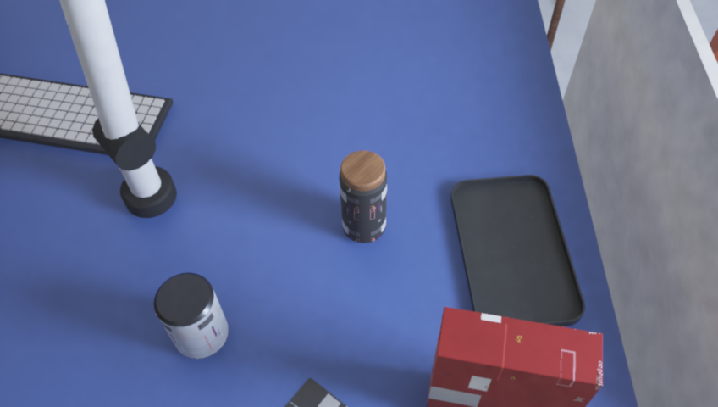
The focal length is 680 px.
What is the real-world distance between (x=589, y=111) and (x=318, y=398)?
89.5 centimetres

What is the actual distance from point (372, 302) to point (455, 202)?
0.689 ft

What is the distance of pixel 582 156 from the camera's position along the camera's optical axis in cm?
148.8

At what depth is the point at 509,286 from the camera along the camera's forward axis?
960mm

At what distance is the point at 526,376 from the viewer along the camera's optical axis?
69.7 cm

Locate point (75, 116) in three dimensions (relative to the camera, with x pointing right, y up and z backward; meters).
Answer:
(-0.473, 0.145, -1.139)

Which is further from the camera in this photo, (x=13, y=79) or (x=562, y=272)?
(x=13, y=79)

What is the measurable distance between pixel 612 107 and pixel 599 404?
2.121 ft

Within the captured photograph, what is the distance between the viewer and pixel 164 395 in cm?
88.3

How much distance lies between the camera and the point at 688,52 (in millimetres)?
998

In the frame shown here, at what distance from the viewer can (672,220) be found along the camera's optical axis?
1061 mm

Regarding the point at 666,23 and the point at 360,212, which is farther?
the point at 666,23

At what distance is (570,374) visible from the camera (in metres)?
0.686

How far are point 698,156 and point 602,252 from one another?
437 mm

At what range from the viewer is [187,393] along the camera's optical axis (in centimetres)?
88.4

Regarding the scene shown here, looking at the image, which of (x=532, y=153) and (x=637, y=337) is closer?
(x=532, y=153)

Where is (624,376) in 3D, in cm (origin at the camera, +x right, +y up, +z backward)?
(34.5, -22.5, -88.6)
